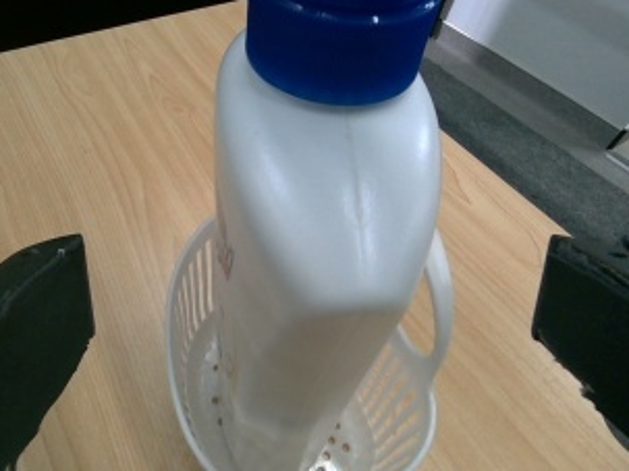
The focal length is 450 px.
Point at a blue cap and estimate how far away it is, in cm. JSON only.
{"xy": [341, 25], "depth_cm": 7.6}
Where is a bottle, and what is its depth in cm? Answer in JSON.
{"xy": [329, 140], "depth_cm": 8.6}
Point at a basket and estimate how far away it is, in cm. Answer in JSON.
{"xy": [383, 432], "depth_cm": 20.8}
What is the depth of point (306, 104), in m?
0.09
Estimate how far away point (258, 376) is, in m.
0.12
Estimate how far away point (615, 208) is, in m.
1.16
